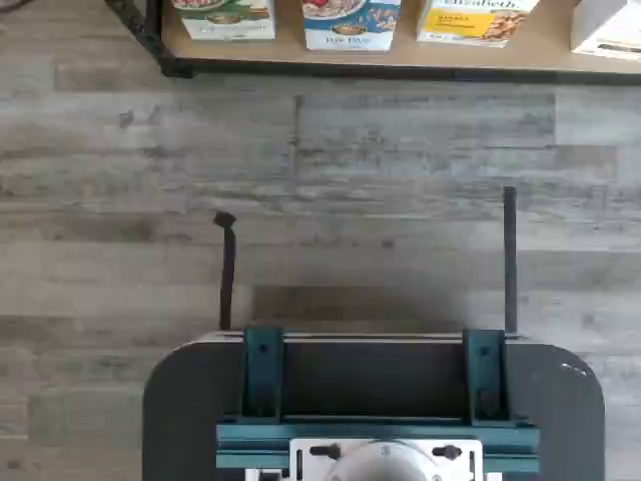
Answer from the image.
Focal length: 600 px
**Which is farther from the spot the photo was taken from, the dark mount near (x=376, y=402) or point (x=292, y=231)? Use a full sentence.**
Between point (x=292, y=231) and the dark mount near (x=376, y=402), the one that lies farther from the camera is point (x=292, y=231).

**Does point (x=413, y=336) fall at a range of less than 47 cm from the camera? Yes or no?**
no

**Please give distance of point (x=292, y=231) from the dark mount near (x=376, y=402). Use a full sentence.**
In the real scene, point (x=292, y=231) and the dark mount near (x=376, y=402) are separated by 39.7 cm, point to point.

